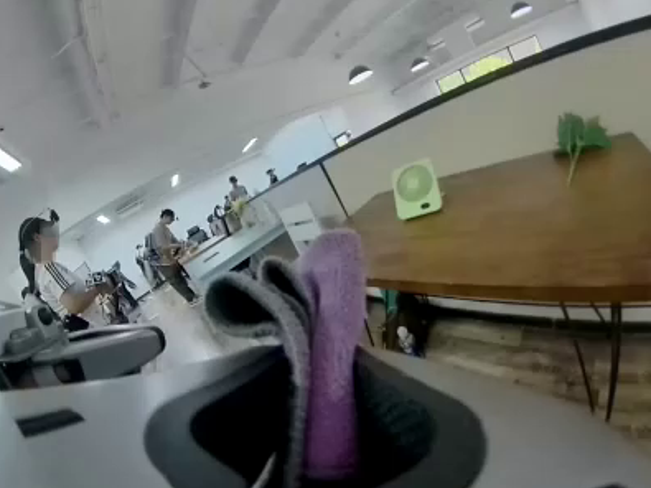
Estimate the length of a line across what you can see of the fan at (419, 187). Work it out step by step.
True size ≈ 12.7 cm
Edges: (395, 194), (438, 183)
Size in pixels = √((438 − 395)² + (194 − 183)²) = 44 px
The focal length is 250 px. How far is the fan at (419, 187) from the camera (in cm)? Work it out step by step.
Depth = focal length × true size ÷ size in pixels = 250 × 12.7 ÷ 44 = 72.2 cm
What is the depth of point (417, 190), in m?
0.682
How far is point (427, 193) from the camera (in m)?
0.660
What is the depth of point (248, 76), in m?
4.292
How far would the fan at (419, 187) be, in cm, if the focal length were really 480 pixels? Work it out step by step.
Depth = focal length × true size ÷ size in pixels = 480 × 12.7 ÷ 44 = 138.5 cm
